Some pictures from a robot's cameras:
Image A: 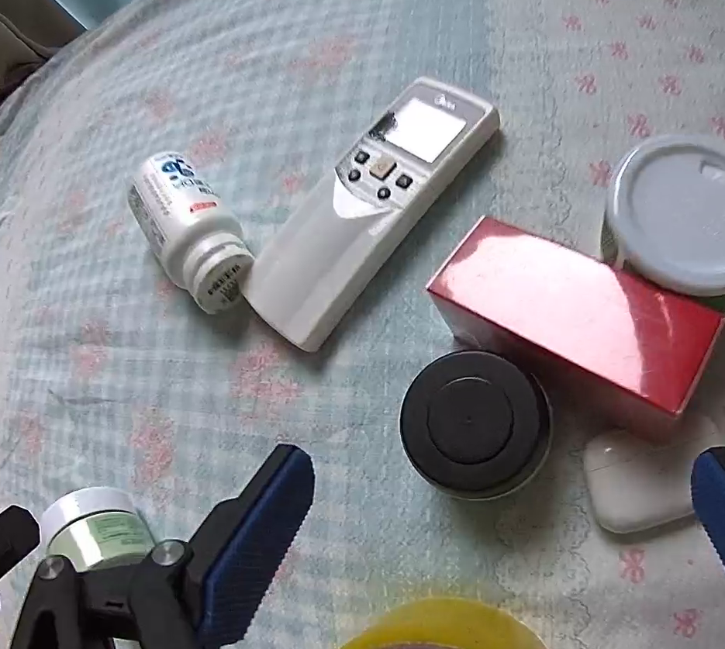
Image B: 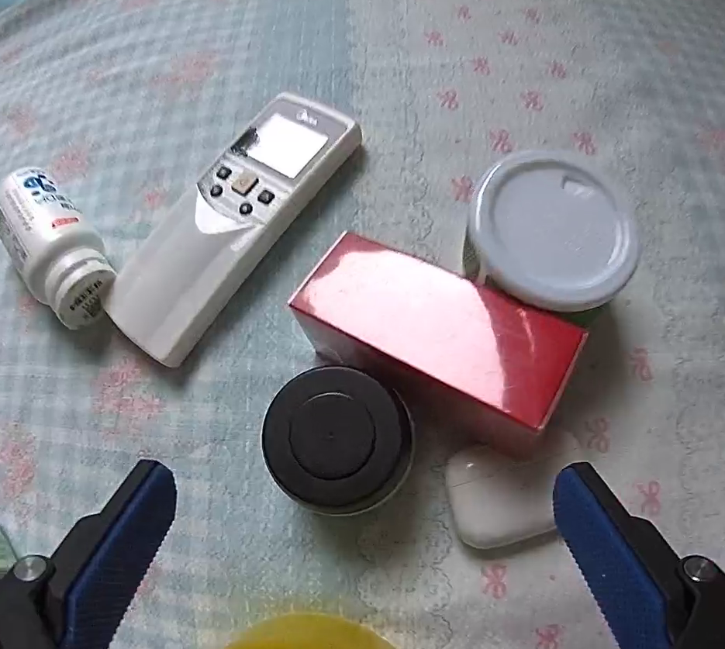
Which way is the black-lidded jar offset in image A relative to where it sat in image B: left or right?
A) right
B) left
A
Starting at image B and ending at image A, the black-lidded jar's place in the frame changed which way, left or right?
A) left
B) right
B
